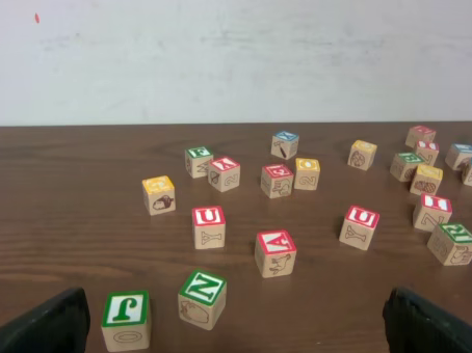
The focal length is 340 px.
Is the list [the yellow block near column 159, row 185, the cube near column 274, row 244] already sorted by image x from smallest to largest, with x growing rightward? yes
If this photo were rotated 90 degrees counterclockwise, would the yellow block near column 159, row 185 be below or above the cube near column 274, row 244? below
If your eyes travel down the frame, which of the cube near column 274, row 244 or the yellow block near column 159, row 185 is the final one they meet? the cube
